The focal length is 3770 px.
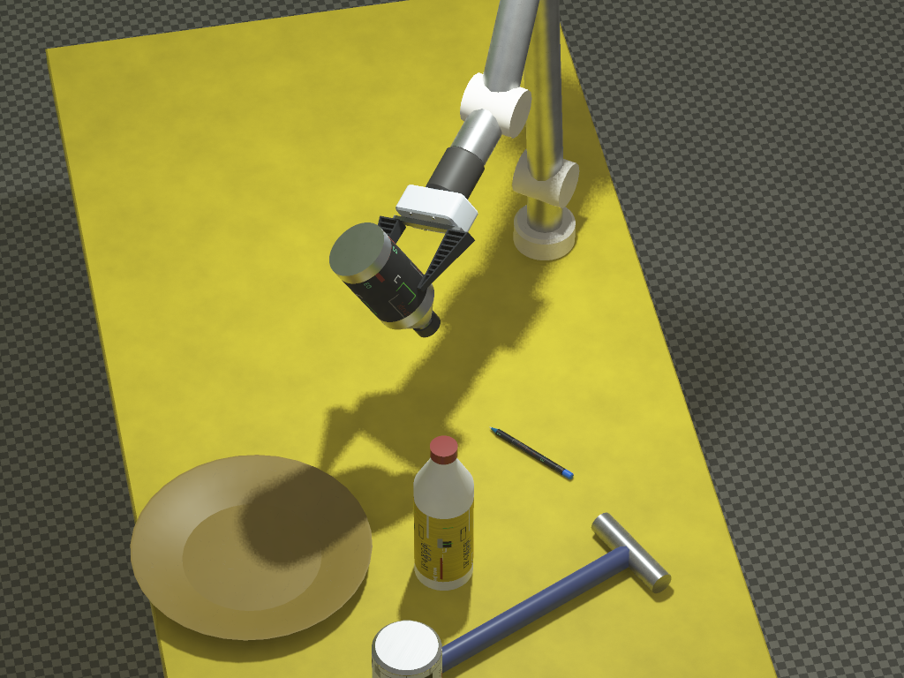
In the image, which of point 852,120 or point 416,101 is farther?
point 852,120

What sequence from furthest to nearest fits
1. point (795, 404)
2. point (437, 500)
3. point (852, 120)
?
point (852, 120) > point (795, 404) > point (437, 500)

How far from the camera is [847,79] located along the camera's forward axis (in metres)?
5.902

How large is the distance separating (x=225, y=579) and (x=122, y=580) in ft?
3.549

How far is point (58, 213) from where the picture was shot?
5.695 meters

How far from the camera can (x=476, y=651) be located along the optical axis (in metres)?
4.062

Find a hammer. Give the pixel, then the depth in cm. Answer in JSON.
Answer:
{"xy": [564, 591], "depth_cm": 410.8}

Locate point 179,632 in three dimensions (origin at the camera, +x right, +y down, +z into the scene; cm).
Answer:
(-29.6, 31.9, 409.8)

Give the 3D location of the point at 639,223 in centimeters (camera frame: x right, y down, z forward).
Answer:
(28.3, -17.4, 568.2)

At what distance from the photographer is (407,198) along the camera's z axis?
4.112m

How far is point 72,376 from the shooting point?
5.466 m

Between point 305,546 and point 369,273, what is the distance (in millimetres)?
353

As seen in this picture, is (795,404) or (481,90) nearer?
(481,90)

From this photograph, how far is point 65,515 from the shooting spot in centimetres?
528.5

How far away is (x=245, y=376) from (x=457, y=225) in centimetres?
40.9

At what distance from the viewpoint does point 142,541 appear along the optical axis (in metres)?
4.161

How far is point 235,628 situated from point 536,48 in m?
0.733

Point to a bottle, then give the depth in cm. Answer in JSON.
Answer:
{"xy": [443, 518], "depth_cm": 405.0}

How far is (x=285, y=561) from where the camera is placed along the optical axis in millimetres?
4162
